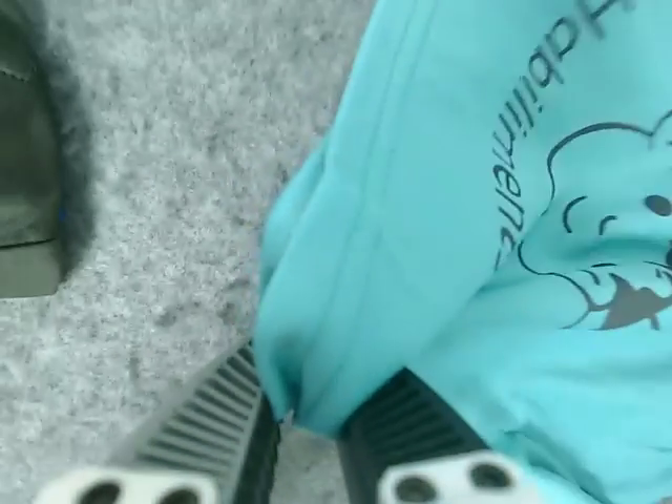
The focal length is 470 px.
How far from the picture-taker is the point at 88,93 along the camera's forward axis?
171mm

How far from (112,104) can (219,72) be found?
0.041 meters

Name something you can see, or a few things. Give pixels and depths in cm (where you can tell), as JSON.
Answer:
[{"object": "olive shirt", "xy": [26, 179], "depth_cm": 15.8}, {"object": "teal shirt", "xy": [441, 210]}]

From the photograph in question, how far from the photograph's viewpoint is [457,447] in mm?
83

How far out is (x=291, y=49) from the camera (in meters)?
0.168

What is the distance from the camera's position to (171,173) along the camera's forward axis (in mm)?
183

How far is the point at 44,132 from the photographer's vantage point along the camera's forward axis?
162mm

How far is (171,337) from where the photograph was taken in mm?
207

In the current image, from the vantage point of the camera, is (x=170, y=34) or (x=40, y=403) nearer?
(x=170, y=34)

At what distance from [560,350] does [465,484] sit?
121 mm

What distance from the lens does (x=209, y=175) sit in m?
0.183

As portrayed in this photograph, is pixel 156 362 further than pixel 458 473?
Yes

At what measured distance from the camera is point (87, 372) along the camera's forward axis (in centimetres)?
20.7

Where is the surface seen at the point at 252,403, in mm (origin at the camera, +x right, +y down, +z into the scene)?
(-16, 30, 96)

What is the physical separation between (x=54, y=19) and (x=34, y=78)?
0.072ft

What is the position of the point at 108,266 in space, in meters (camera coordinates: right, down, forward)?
(-0.092, 0.005, 0.194)

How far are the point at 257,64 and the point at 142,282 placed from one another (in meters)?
0.099

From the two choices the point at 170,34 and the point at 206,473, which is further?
the point at 170,34
